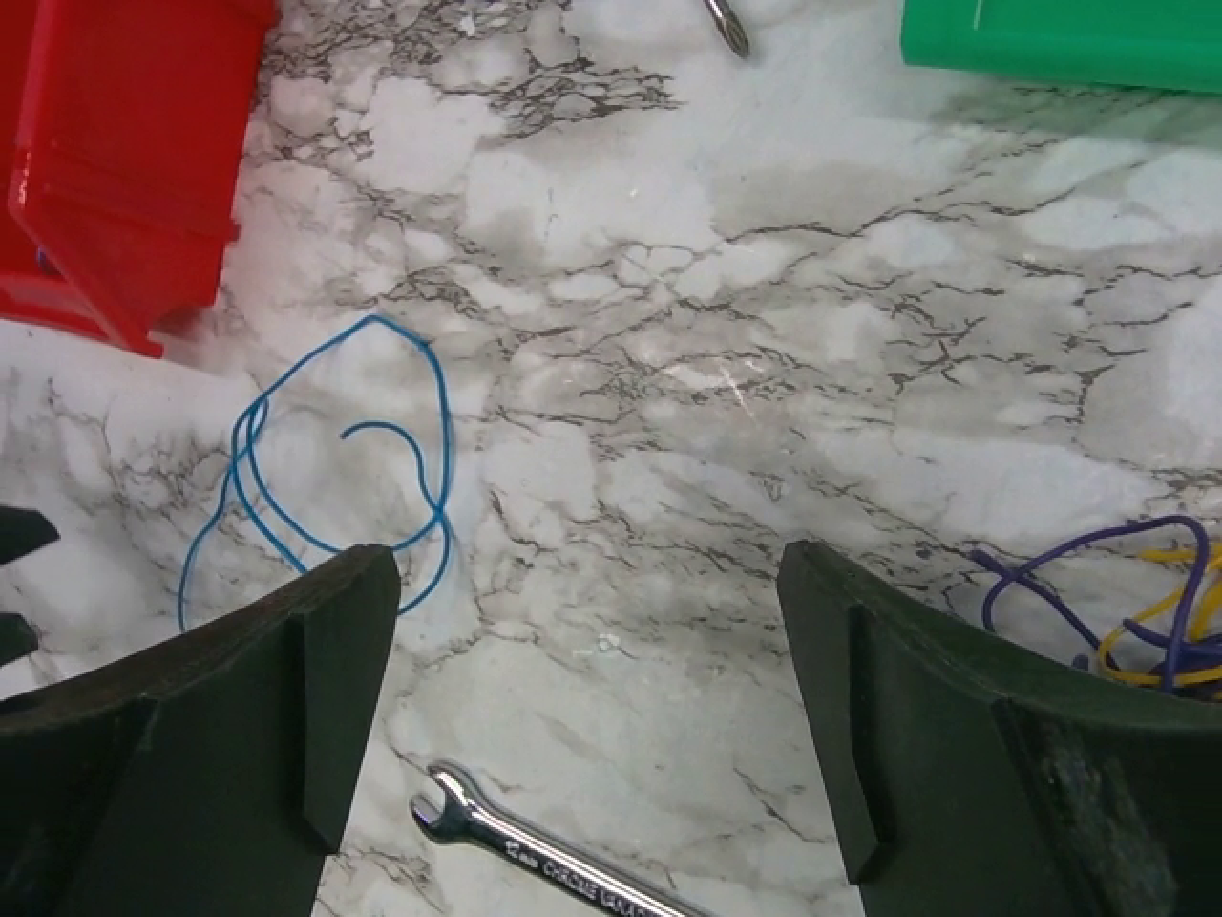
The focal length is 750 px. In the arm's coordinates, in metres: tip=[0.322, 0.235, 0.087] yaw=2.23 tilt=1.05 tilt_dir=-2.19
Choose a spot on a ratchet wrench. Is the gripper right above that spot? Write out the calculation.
Ratchet wrench: pixel (468, 820)
Where the gripper would land: (709, 555)
Offset right in the image ≈ -0.083 m
Offset up in the image ≈ -0.085 m
Image right, in the arm's axes = (cos(yaw), sin(yaw)) = (cos(2.23), sin(2.23)) = (-0.612, 0.790)
Image up, in the arm's axes = (-sin(yaw), cos(yaw)) = (-0.790, -0.612)
Move = offset right × image right + offset up × image up = -0.083 × (-0.612, 0.790) + (-0.085) × (-0.790, -0.612) = (0.118, -0.014) m
Goal = tip + move = (0.322, 0.235) + (0.118, -0.014) = (0.440, 0.221) m
Length of the move = √(0.118² + (-0.014)²) = 0.119 m
Lined up (within 0.02 m)? 0.119 ≥ 0.02, so no
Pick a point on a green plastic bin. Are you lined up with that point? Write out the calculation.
Green plastic bin: pixel (1121, 42)
Where the gripper would land: (709, 555)
Offset right in the image ≈ 0.101 m
Offset up in the image ≈ 0.099 m
Image right, in the arm's axes = (cos(yaw), sin(yaw)) = (cos(2.23), sin(2.23)) = (-0.612, 0.790)
Image up, in the arm's axes = (-sin(yaw), cos(yaw)) = (-0.790, -0.612)
Move = offset right × image right + offset up × image up = 0.101 × (-0.612, 0.790) + 0.099 × (-0.790, -0.612) = (-0.140, 0.019) m
Goal = tip + move = (0.322, 0.235) + (-0.140, 0.019) = (0.182, 0.254) m
Length of the move = √((-0.140)² + 0.019²) = 0.141 m
Lined up (within 0.02 m)? 0.141 ≥ 0.02, so no
